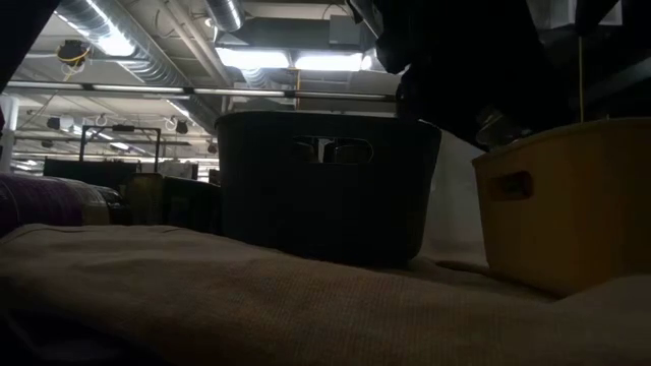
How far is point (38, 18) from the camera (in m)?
0.349
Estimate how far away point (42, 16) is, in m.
0.350
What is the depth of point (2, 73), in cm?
36.0
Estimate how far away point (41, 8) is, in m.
0.345
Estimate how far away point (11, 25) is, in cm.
33.8
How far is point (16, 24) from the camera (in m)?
0.340
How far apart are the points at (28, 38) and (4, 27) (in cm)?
2.1
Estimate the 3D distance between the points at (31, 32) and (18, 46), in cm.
2.0
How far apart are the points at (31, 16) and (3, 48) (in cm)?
4.4
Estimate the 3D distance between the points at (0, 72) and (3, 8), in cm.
7.1
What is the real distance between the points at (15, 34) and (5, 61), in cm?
3.3
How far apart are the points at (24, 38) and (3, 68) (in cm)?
4.2
